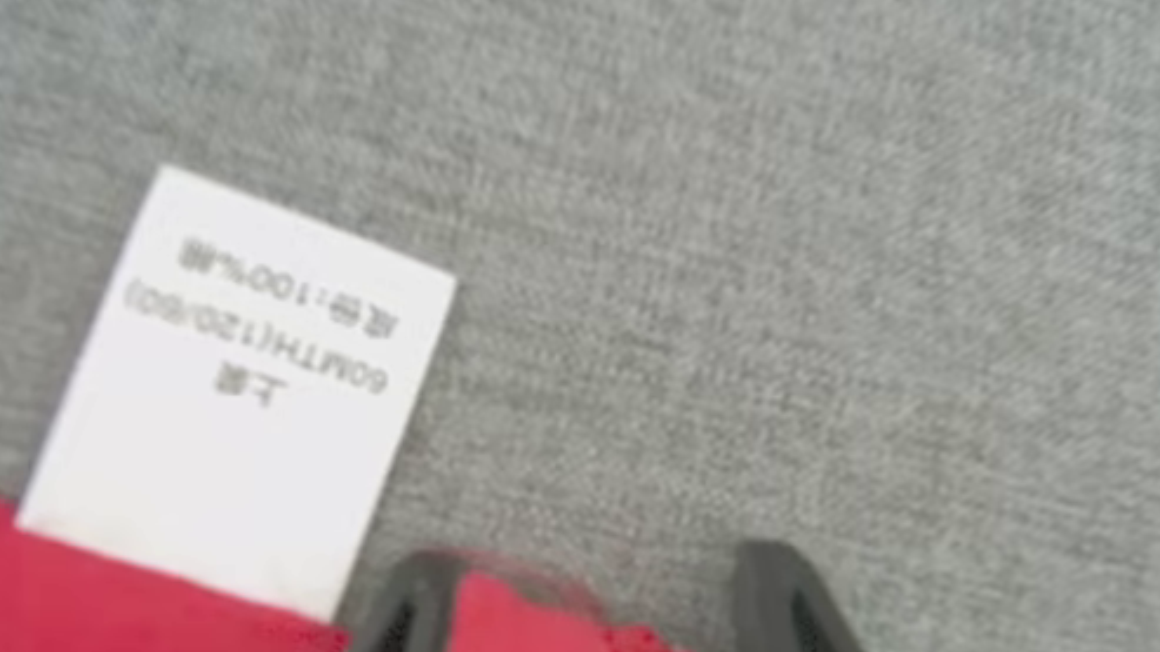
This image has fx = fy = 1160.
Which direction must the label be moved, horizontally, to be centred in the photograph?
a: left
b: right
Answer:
b
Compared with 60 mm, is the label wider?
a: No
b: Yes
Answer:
a
